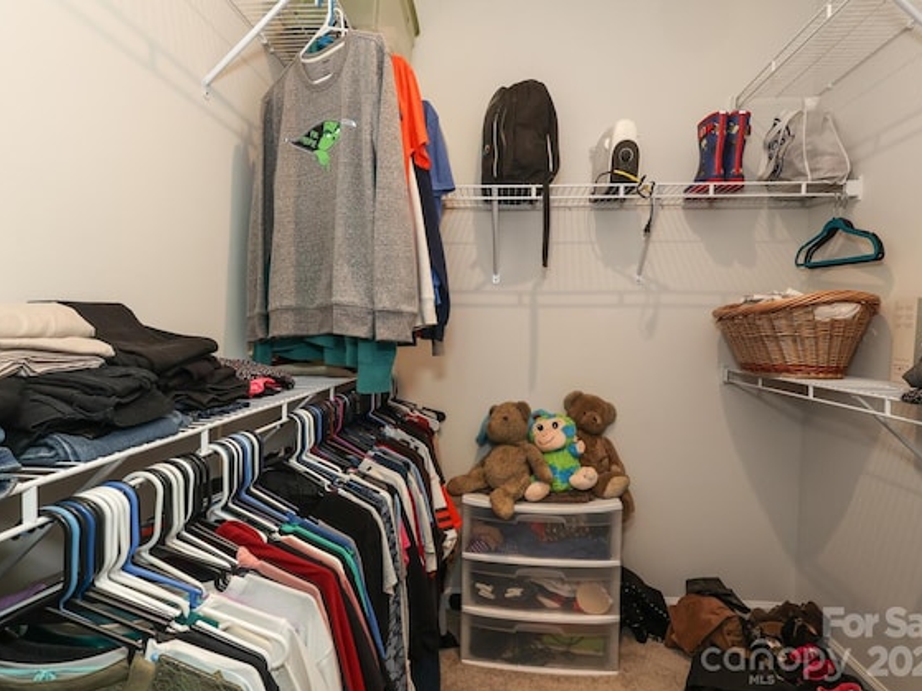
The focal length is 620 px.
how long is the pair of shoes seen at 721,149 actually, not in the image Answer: 1 ft
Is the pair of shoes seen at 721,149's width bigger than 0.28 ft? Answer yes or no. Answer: yes
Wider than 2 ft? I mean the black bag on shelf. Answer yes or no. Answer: no
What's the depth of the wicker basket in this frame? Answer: 7 ft
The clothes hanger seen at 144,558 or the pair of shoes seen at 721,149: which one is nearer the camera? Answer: the clothes hanger
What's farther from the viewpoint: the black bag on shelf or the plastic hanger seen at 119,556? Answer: the black bag on shelf
